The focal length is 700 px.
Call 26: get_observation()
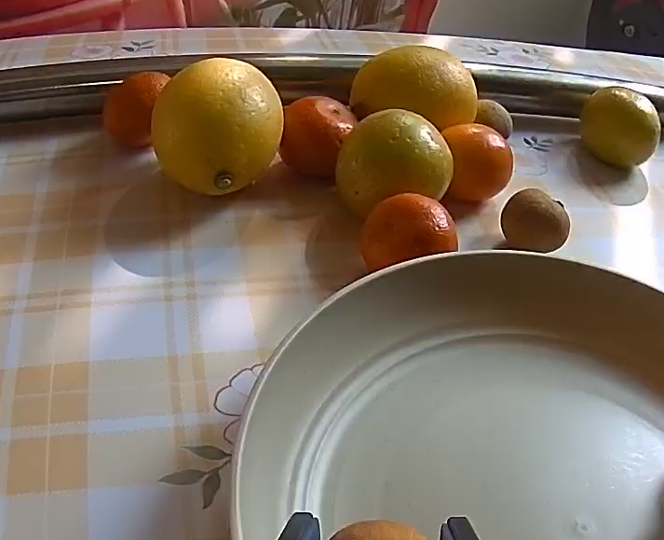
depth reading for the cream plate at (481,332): 232mm
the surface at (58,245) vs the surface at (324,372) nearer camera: the surface at (324,372)
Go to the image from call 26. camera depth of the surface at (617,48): 1324mm
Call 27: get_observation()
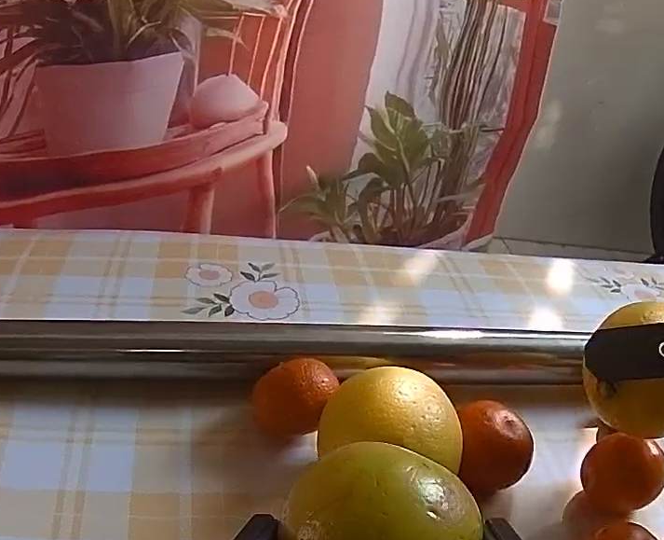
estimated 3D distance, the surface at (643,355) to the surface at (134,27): 491mm
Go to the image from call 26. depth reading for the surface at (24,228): 264mm
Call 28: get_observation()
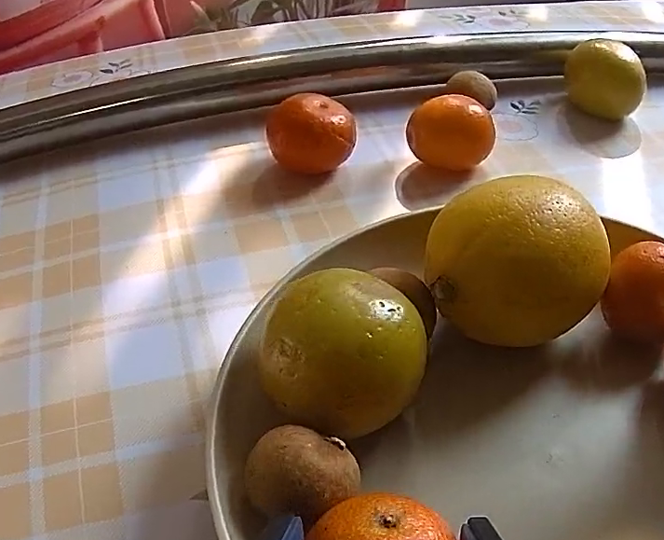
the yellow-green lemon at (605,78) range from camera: 344mm
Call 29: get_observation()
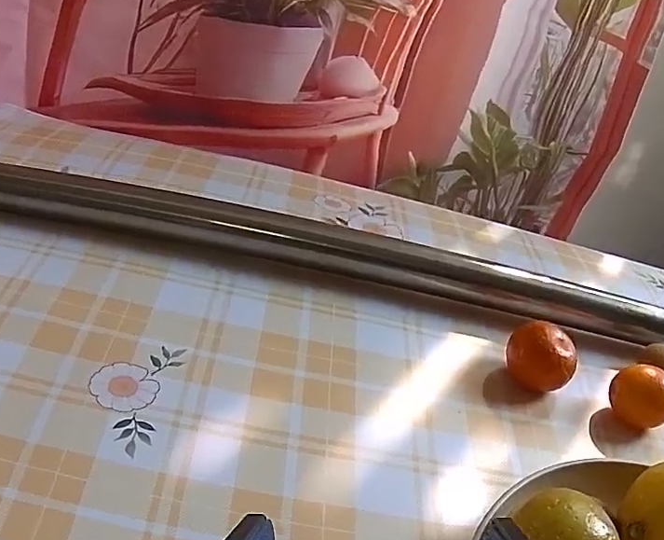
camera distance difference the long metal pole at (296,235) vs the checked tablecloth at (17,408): 129mm
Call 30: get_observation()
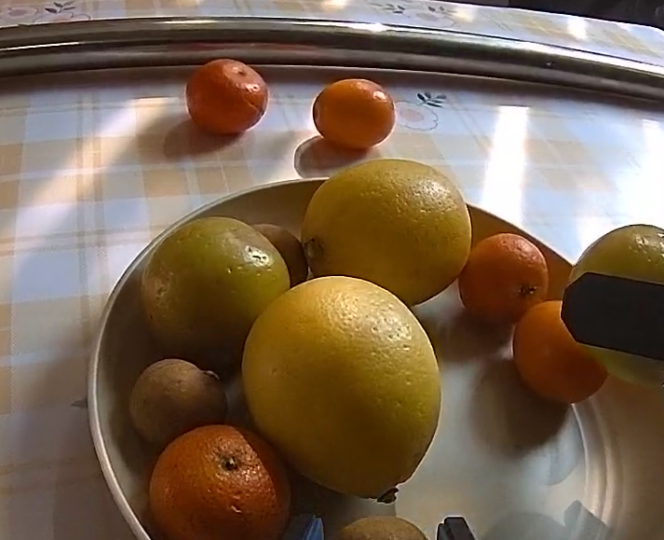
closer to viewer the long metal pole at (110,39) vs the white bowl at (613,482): the white bowl
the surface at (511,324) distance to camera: 258mm
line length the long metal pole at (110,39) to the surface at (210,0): 136mm
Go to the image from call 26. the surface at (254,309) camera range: 243mm
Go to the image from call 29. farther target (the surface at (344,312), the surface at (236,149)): the surface at (236,149)
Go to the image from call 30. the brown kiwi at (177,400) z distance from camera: 186mm
